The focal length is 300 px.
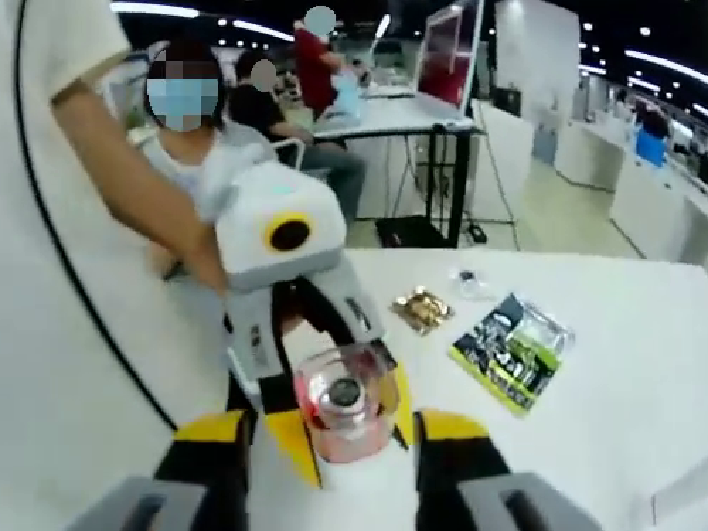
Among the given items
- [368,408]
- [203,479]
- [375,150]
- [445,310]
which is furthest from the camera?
[375,150]

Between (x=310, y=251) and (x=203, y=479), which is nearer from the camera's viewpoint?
(x=203, y=479)

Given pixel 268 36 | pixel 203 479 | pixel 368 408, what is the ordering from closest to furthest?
pixel 203 479 → pixel 368 408 → pixel 268 36

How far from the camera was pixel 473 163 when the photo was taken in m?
1.727

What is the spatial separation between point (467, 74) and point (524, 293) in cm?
34.2

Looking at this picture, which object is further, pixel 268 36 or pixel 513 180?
pixel 268 36

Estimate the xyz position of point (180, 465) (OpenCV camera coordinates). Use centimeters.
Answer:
(-5.1, 5.9, 6.2)

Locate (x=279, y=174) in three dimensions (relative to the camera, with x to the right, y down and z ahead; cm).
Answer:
(-3.9, -4.9, 15.0)

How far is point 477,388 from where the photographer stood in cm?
26.7

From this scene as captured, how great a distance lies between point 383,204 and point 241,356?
1805 mm

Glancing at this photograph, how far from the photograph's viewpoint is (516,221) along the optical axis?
1.931 m

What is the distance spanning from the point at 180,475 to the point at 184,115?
613 millimetres

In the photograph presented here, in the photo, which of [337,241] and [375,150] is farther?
[375,150]

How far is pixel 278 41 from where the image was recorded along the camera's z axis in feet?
12.906

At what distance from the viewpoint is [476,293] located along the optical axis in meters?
0.375

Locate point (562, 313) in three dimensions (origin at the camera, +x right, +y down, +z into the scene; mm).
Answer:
(294, 62, 336)

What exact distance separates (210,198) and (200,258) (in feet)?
0.347

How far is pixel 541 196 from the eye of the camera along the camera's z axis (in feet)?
7.764

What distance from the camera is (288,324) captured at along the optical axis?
0.725 ft

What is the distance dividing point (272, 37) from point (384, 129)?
524.2 centimetres

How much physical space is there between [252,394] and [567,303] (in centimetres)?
42.2

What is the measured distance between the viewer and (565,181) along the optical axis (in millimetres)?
2741

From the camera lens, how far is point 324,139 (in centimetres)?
44.3
